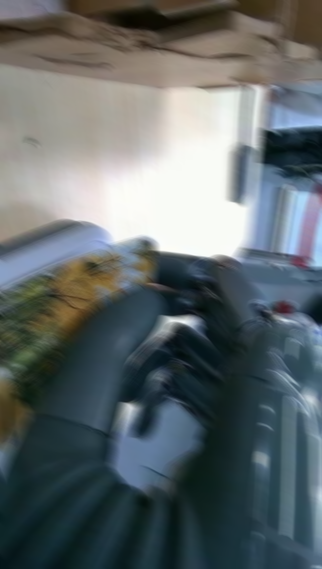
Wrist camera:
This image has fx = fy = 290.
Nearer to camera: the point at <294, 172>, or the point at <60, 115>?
the point at <60, 115>
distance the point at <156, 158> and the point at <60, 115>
9.7 cm
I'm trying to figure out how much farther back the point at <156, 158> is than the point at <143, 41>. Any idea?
13.5 cm
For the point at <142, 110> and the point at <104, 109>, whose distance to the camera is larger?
the point at <142, 110>
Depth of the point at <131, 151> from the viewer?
18.6 cm
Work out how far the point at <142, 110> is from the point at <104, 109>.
4.1 cm
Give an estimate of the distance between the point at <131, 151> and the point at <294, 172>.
212.1 cm
